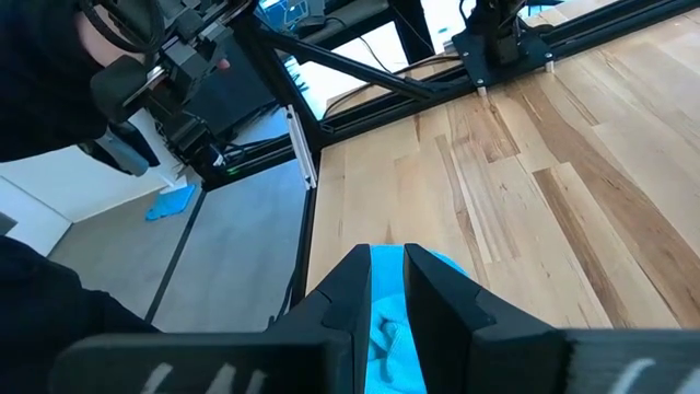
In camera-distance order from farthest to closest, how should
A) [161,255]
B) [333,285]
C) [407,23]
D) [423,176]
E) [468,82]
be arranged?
[161,255] > [407,23] > [468,82] > [423,176] > [333,285]

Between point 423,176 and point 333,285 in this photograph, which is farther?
point 423,176

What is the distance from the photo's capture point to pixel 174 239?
8.137ft

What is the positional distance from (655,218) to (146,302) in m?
2.428

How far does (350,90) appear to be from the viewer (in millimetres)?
811

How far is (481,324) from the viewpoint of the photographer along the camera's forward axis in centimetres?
6.1

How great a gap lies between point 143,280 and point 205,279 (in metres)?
0.571

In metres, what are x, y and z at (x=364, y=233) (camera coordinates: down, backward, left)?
(0.050, -0.501, -0.012)

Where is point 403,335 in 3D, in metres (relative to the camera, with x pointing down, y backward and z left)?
(0.132, -0.342, -0.045)

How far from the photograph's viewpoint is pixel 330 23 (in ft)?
3.355

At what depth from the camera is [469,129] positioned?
0.556 meters

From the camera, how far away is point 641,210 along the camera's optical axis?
1.179 ft

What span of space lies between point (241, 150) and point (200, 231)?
1.822 m

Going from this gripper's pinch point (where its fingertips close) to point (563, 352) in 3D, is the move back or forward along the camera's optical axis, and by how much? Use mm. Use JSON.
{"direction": "back", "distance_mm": 72}

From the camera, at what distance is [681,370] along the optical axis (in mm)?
35

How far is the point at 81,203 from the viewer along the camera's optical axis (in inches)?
130.52

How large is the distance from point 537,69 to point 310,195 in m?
0.436

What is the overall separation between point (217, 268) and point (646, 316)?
6.809 ft

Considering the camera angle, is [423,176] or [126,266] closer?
[423,176]

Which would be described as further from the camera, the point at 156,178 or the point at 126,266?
the point at 156,178

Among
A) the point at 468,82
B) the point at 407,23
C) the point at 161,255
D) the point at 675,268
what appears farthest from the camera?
the point at 161,255

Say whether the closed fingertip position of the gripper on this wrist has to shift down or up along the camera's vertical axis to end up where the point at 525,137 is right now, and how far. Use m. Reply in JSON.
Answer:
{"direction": "up", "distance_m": 0.104}

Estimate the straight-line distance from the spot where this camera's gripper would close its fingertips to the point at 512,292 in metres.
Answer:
0.300

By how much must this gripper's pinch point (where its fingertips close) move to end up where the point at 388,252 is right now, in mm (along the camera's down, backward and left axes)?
(48, -328, -30)

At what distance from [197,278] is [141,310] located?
0.388 metres

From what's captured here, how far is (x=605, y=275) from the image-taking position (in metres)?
0.333

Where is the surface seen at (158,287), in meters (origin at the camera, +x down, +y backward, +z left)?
(0.550, -2.178, 1.224)
